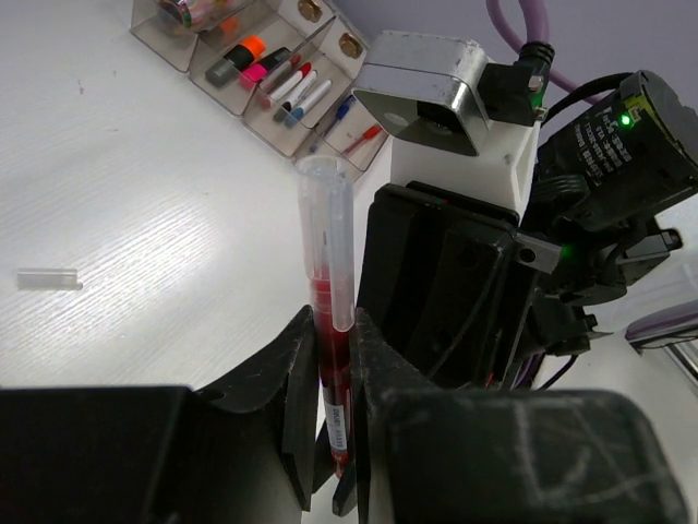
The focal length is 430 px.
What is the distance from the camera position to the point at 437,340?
6.60 inches

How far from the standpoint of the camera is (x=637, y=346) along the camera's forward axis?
77.5cm

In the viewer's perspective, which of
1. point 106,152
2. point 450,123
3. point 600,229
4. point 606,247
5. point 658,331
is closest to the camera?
point 450,123

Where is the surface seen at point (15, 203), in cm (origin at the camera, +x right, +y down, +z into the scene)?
(-28.1, -5.4, 35.3)

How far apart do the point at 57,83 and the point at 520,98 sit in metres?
0.46

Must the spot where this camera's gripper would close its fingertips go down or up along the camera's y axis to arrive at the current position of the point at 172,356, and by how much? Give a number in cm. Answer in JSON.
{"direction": "down", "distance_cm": 6.0}

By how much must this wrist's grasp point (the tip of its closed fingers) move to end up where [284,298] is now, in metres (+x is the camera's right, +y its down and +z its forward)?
(-0.066, 0.016, 0.299)

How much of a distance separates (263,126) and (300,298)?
21.4 cm

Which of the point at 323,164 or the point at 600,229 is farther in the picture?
the point at 600,229

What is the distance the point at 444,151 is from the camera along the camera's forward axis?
0.16m

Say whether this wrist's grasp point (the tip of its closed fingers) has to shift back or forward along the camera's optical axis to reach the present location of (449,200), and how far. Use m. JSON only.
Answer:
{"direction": "forward", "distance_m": 0.025}

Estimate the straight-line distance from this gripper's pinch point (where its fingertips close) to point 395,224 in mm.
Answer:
45

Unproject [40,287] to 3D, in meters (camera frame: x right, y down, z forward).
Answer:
(-0.249, 0.016, 0.338)

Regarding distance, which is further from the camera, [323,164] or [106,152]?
[106,152]

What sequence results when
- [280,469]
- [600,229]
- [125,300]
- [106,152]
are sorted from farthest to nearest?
[106,152] > [125,300] > [600,229] > [280,469]

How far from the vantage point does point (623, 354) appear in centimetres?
74.8

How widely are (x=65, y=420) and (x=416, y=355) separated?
14.9 centimetres

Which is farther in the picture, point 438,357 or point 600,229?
point 600,229

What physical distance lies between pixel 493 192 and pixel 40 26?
1.648 feet

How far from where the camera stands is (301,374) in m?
0.09

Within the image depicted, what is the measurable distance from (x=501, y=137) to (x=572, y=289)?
0.478ft

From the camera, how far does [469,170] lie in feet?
0.53

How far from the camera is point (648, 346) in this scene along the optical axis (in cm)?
76.5

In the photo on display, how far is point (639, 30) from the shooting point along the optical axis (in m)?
0.57

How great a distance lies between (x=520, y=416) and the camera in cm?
3.3

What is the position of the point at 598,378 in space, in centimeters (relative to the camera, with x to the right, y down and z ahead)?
(39.6, 17.7, 68.1)

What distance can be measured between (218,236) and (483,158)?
1.107ft
